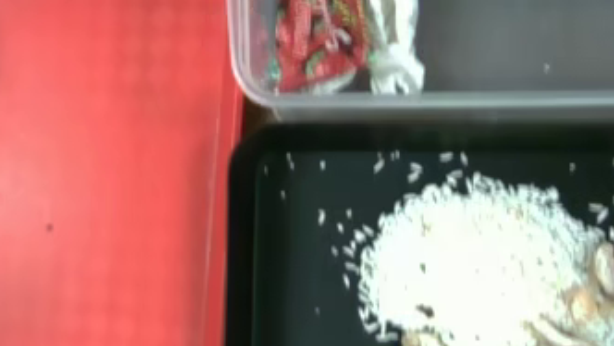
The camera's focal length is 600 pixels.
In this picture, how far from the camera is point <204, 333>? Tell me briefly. Point <204, 333> has a depth from the camera of 33.5 cm.
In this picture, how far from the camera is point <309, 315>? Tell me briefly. Point <309, 315> has a depth from the camera of 33.4 cm.
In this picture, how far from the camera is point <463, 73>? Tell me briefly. Point <463, 73> has a depth from the camera of 33.9 cm.
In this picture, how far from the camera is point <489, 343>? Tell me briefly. Point <489, 343> has a depth from the camera of 32.7 cm.
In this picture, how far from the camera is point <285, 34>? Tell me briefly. Point <285, 34> has a depth from the camera of 32.1 cm.
